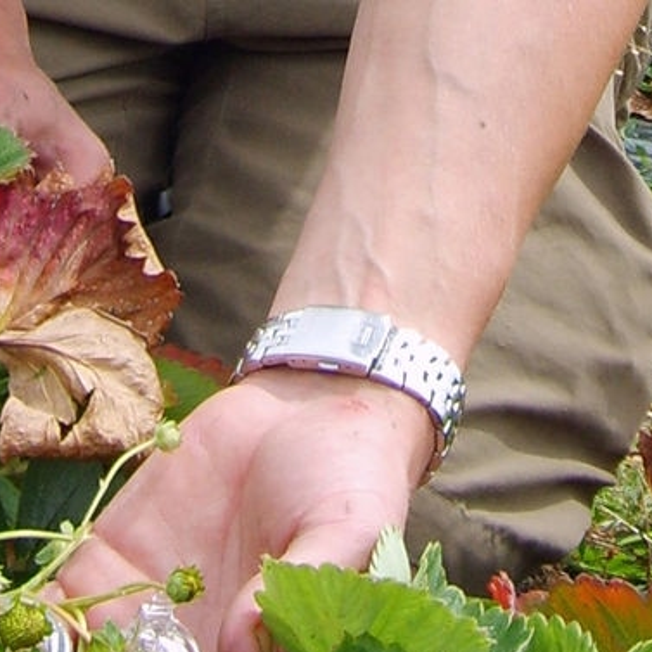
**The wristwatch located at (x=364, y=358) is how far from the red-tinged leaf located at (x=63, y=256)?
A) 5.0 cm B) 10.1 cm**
B) 10.1 cm

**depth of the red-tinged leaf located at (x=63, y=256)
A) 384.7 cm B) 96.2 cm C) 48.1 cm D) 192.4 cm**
B) 96.2 cm

